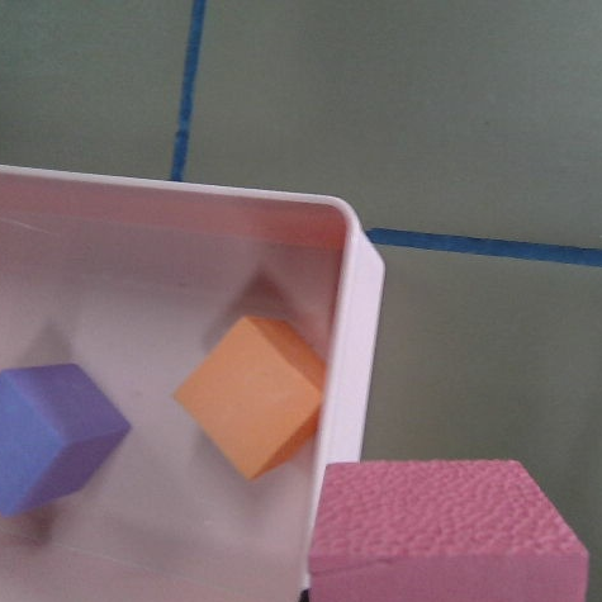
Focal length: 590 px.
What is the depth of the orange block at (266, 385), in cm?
33.0
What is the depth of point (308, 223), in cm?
30.6
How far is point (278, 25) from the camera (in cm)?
38.8
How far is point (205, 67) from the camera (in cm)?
39.6
